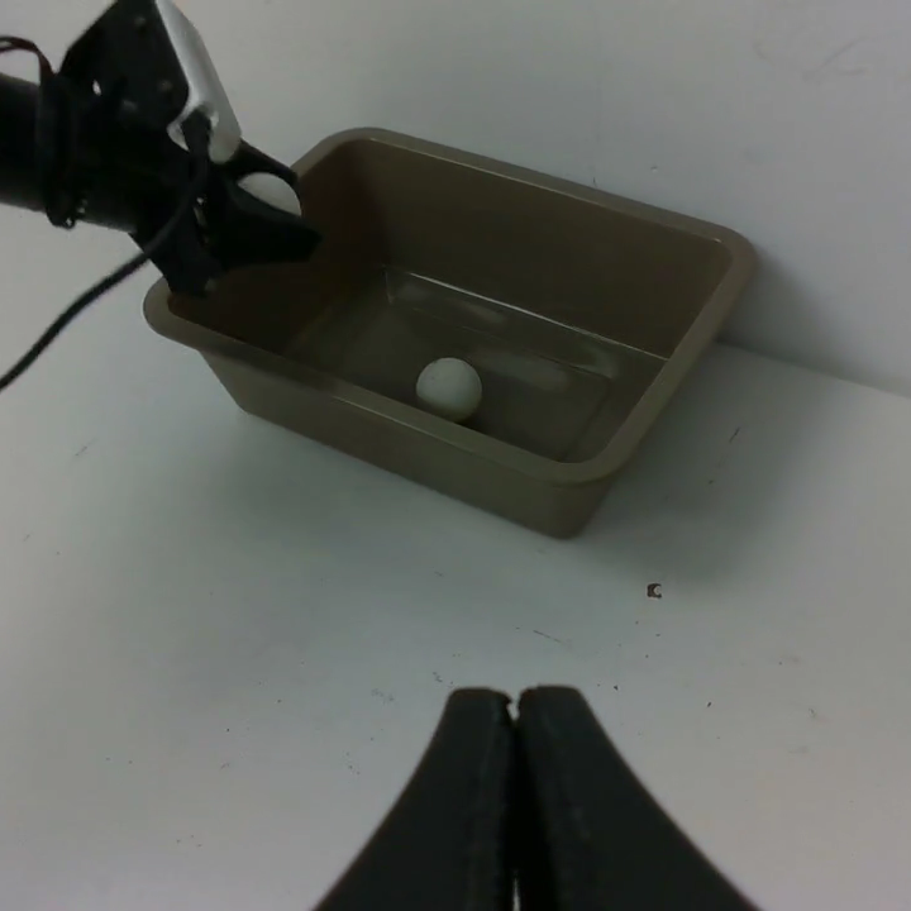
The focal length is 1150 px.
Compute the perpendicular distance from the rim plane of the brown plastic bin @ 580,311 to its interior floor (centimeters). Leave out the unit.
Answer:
9.6
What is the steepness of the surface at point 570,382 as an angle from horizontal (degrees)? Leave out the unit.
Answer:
0
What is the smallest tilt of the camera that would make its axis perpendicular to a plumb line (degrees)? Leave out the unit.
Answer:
47
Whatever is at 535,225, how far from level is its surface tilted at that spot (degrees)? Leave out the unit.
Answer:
89
